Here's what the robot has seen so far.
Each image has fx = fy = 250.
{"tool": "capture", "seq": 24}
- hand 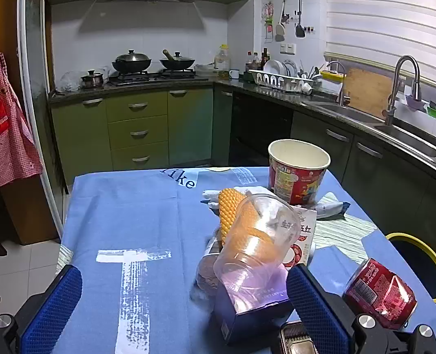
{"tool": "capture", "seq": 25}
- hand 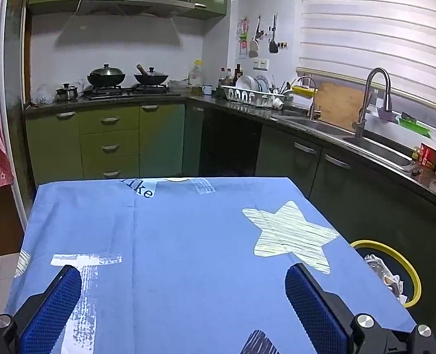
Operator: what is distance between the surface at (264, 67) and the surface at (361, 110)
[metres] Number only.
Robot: 1.00
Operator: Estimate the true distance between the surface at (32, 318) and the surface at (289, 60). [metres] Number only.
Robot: 2.06
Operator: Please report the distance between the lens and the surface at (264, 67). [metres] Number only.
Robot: 1.97
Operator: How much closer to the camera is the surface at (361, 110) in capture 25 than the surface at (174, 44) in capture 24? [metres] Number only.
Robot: 0.90
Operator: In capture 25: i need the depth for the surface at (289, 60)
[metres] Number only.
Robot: 1.77
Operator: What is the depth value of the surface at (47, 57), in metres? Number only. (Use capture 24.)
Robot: 1.49
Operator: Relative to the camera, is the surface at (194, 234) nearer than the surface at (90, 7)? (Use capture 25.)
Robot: yes
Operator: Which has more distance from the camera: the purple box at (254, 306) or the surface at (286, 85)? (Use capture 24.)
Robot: surface at (286, 85)
